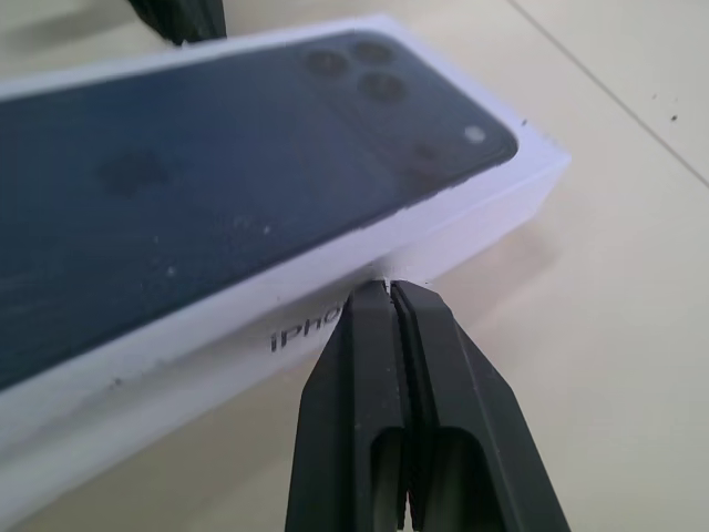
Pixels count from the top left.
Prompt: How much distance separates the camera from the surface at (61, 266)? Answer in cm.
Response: The surface at (61, 266) sits about 8.0 centimetres away.

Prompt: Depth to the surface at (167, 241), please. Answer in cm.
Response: Approximately 8.6 centimetres.

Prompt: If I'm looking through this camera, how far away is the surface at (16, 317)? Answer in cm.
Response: Around 7.2 centimetres.

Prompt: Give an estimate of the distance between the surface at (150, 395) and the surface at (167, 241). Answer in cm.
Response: Approximately 3.0 centimetres.

